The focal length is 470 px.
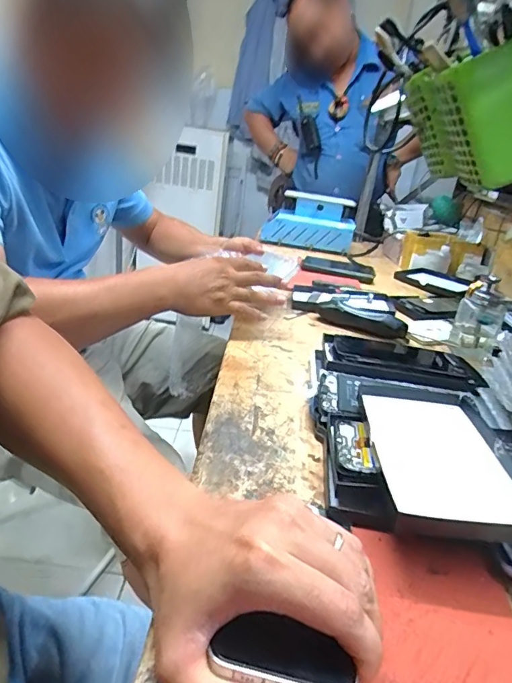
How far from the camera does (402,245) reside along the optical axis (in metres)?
1.160

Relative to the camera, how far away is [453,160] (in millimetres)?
478

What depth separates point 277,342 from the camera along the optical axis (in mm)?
648

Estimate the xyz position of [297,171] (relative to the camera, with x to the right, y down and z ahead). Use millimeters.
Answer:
(135, -557, 1526)

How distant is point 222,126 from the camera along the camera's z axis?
2.137m

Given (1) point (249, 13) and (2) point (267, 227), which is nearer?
(2) point (267, 227)

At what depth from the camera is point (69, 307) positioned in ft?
1.820

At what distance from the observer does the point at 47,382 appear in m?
0.331

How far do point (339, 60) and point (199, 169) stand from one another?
786 millimetres

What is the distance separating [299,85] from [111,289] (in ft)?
3.638

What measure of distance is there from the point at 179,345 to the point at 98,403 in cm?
61.7

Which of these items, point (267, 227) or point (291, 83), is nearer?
point (267, 227)

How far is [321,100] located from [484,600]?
139.9 centimetres

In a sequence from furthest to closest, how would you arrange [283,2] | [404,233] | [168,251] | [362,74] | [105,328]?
[283,2], [362,74], [404,233], [168,251], [105,328]

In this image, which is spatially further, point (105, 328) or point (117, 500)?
point (105, 328)

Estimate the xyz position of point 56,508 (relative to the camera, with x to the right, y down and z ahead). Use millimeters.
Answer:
(-524, 439, 1228)

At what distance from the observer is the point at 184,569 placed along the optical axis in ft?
0.797

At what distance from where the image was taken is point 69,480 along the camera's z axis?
305 mm

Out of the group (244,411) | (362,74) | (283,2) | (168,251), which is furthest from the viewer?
(283,2)

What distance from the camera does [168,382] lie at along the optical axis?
2.781 feet

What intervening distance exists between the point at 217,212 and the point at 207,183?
0.431ft

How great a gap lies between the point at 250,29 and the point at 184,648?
2356 mm

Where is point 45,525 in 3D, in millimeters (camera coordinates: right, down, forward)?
(-544, 474, 1205)
